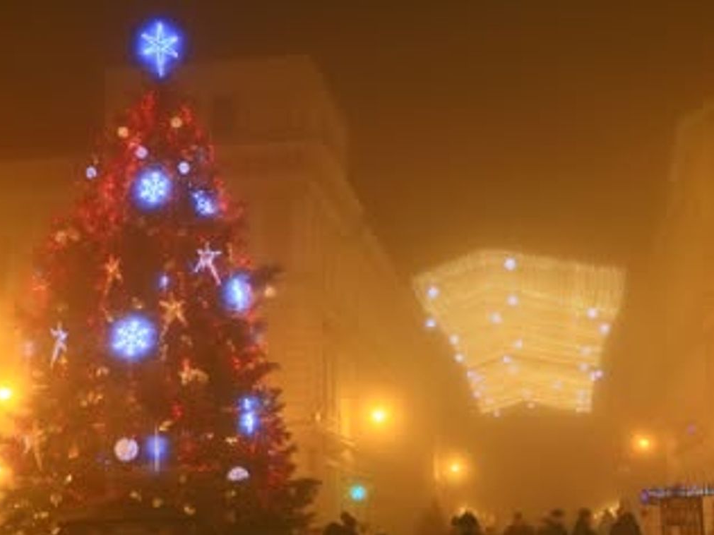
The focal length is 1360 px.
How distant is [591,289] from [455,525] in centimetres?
3569

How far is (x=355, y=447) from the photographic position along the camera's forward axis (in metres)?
52.5

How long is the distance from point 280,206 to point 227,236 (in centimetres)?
2310

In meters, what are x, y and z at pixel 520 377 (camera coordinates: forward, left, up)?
(76.16, -9.18, -6.18)

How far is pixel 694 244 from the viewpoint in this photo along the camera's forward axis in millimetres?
57567

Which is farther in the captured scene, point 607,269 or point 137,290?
point 607,269

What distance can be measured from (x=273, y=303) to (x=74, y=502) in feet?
80.2

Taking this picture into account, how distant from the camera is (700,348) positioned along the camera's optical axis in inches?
2229

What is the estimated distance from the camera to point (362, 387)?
58.3m

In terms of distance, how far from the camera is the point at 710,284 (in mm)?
49591

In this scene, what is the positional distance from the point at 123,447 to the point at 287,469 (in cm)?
319

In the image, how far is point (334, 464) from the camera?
47.1 m

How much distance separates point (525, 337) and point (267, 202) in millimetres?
23897

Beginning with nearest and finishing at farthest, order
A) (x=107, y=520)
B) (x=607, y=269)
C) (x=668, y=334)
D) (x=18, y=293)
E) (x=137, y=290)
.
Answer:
(x=107, y=520)
(x=137, y=290)
(x=18, y=293)
(x=607, y=269)
(x=668, y=334)

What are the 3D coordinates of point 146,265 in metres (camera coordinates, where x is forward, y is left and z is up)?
(21.28, 3.29, 0.04)

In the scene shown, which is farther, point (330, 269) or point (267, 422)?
point (330, 269)

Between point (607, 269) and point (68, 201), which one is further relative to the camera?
point (607, 269)

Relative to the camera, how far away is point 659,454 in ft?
254

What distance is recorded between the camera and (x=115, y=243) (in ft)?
69.6

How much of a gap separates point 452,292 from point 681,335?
1279cm

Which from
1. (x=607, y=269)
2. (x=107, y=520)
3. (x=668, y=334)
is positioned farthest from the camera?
(x=668, y=334)

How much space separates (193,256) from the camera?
21471 millimetres

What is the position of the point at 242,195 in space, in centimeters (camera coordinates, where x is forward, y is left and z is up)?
(4501, 379, 240)
